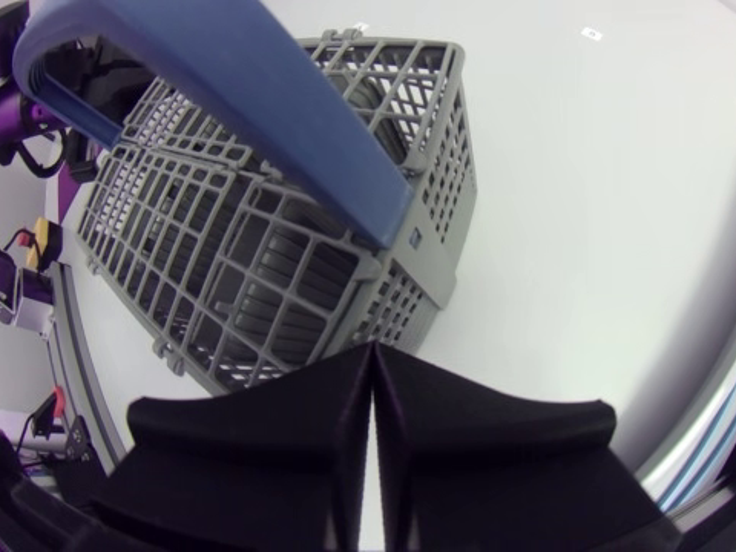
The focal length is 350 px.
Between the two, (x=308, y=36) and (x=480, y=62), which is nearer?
(x=480, y=62)

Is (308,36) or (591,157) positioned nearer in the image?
(591,157)

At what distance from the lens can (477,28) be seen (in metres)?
0.248

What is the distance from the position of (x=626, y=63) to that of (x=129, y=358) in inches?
21.56

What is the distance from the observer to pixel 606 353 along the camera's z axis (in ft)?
0.532

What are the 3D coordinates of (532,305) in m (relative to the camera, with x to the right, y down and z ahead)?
(0.095, 0.018, 0.185)

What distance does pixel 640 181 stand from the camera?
173 mm

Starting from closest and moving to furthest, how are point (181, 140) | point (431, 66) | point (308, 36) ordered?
point (431, 66) < point (181, 140) < point (308, 36)

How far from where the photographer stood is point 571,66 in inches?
8.19

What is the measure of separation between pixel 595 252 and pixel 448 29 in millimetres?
238

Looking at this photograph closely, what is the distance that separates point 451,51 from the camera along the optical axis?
0.112 meters

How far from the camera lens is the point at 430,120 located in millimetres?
111

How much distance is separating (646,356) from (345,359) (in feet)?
0.594

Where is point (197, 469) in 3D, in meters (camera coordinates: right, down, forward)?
(-0.024, 0.027, 0.039)

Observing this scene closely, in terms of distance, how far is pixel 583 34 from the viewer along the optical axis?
20.9 cm

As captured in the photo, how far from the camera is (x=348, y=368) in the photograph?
7.9cm

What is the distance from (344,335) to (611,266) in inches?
6.71

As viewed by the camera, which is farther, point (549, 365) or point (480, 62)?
point (480, 62)

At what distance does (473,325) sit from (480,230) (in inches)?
2.32

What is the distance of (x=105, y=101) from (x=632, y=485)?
30.2cm

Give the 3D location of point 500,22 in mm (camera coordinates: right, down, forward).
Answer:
(122, -233, 242)

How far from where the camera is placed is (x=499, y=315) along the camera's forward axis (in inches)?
7.52

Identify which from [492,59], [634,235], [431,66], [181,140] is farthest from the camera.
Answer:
[492,59]
